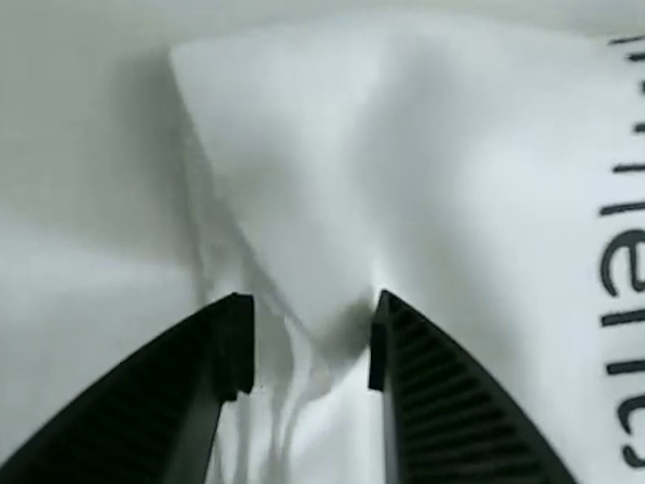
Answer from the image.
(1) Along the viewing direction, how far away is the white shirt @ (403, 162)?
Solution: Approximately 136 mm
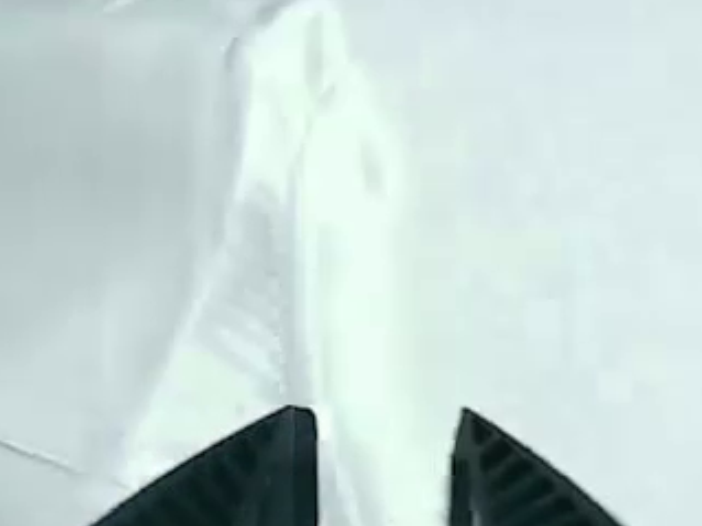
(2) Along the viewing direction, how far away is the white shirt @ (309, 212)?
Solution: Approximately 241 mm
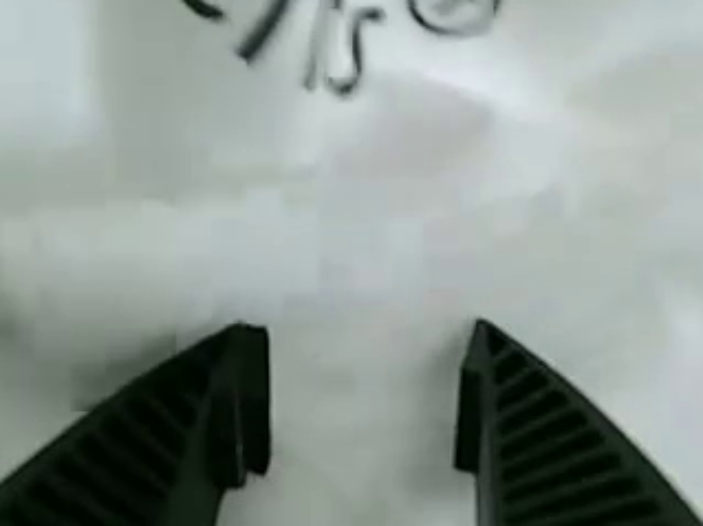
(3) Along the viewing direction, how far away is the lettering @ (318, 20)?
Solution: Approximately 122 mm
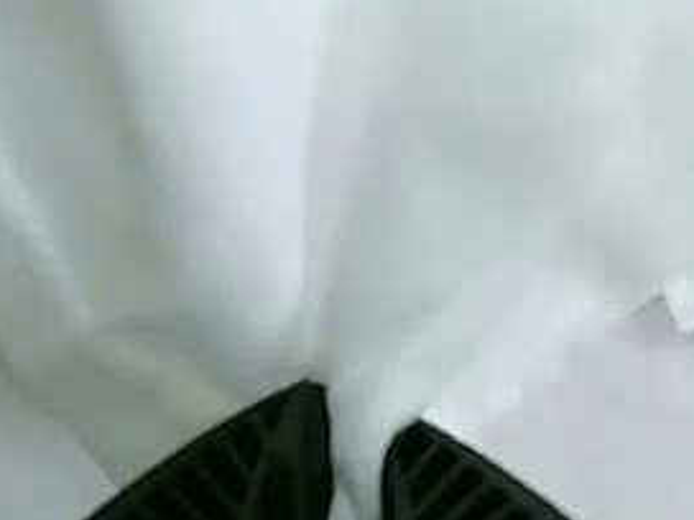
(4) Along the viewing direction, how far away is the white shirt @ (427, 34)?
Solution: Approximately 143 mm
